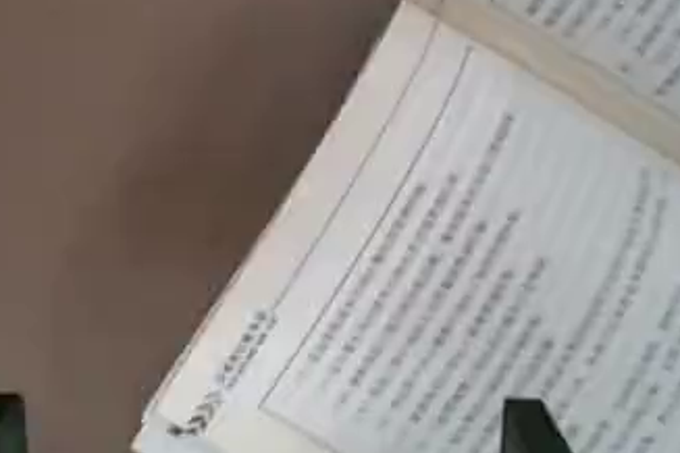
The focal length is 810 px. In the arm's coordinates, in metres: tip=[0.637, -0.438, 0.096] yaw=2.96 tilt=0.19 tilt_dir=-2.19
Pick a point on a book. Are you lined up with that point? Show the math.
Book: at (641, 177)
Where the gripper would land: (265, 345)
Gap right in the picture ≈ 0.110 m
Gap up in the picture ≈ 0.046 m
Picture right, in the arm's axes = (cos(yaw), sin(yaw)) = (cos(2.96), sin(2.96)) = (-0.984, 0.181)
Picture up, in the arm's axes = (-sin(yaw), cos(yaw)) = (-0.181, -0.984)
Move = gap right × picture right + gap up × picture up = 0.110 × (-0.984, 0.181) + 0.046 × (-0.181, -0.984) = (-0.117, -0.025) m
Target = tip + move = (0.637, -0.438) + (-0.117, -0.025) = (0.520, -0.463) m
Distance to move = √((-0.117)² + (-0.025)²) = 0.120 m
Lined up (within 0.02 m)? 0.120 ≥ 0.02, so no
